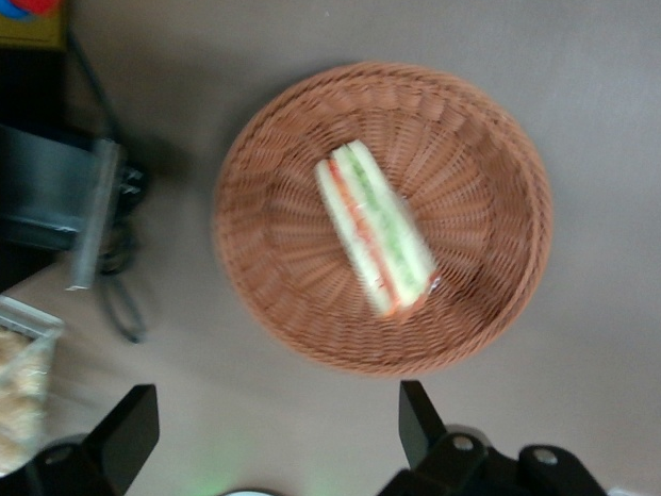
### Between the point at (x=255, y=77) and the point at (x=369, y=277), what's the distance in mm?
206 mm

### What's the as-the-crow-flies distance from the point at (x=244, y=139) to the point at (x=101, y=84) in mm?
167 mm

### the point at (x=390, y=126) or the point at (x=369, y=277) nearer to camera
the point at (x=369, y=277)

